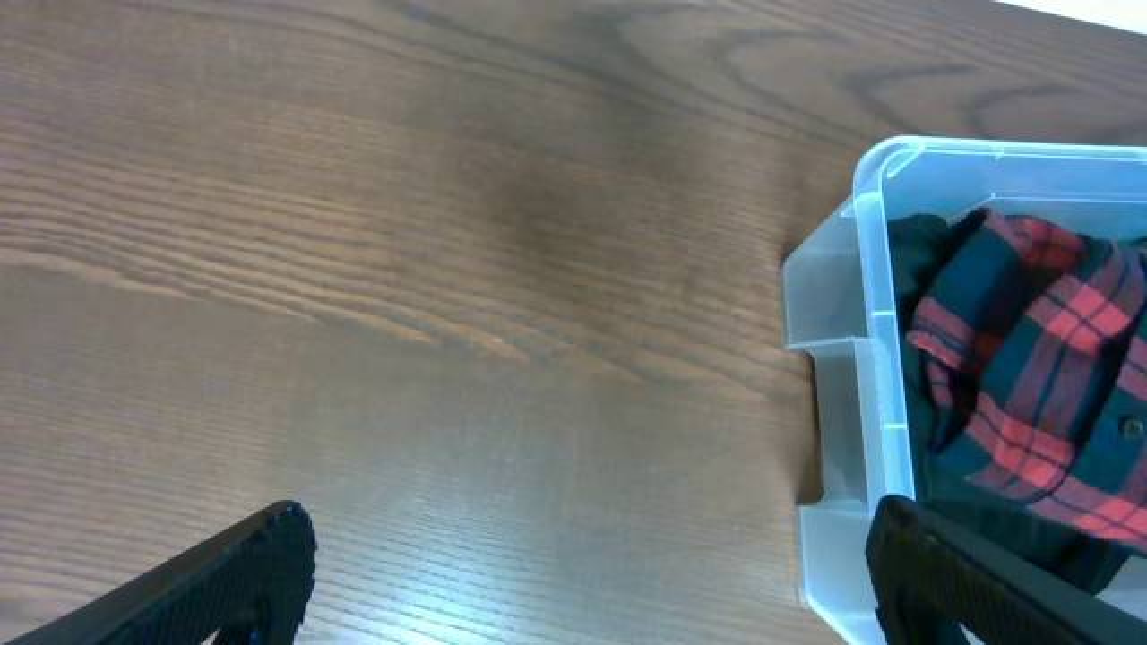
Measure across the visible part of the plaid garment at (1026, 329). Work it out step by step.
Actual span ≈ 15.9 cm
Edge pixels: (1026, 217), (1026, 507)
Span in pixels = 507 - 217 = 290 px
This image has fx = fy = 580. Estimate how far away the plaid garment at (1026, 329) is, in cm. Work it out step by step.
Depth = focal length · actual span / span in pixels = 580 · 15.9 / 290 = 31.8 cm
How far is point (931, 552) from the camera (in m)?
0.076
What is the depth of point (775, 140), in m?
0.420
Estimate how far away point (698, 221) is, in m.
0.403
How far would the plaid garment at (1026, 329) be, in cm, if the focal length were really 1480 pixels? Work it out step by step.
Depth = focal length · actual span / span in pixels = 1480 · 15.9 / 290 = 81.1 cm
